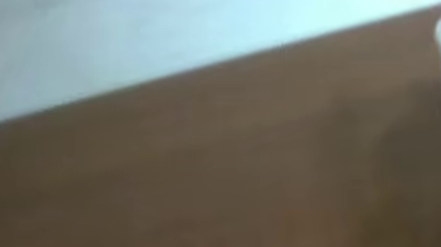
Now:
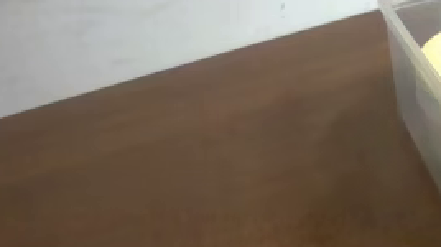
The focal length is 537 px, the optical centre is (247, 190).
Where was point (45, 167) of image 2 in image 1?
[110, 160]
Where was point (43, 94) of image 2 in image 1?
[103, 82]
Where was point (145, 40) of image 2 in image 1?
[201, 33]
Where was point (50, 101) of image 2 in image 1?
[109, 88]
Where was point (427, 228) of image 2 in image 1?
out of view
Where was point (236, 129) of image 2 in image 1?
[289, 134]
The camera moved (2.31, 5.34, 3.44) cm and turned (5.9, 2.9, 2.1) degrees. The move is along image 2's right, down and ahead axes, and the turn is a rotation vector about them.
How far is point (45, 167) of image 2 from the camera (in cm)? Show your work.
Same point in image 1: (110, 160)
Lens distortion: small
With the camera's turn undone = (110, 160) rotated by (-5.9, -2.9, -2.1) degrees = (81, 221)
Parallax in y = 221 − 167 = 54 px
Pixels from centre = 221 − 190 = 31 px
Depth = (focal length × move down − pixels from centre × move ahead) / parallax = (537 × 5.34 − 31 × 3.44) / 54 = (2867.58 − 106.64) / 54 = 2760.94 / 54 = 51.1 cm
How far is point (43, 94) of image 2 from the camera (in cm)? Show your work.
Same point in image 1: (103, 82)
Lens distortion: small
With the camera's turn undone = (103, 82) rotated by (-5.9, -2.9, -2.1) degrees = (73, 143)
Parallax in y = 143 − 94 = 49 px
Pixels from centre = 143 − 190 = -47 px
Depth = (focal length × move down − pixels from centre × move ahead) / parallax = (537 × 5.34 − (-47) × 3.44) / 49 = (2867.58 − (-161.68)) / 49 = 3029.26 / 49 = 61.8 cm
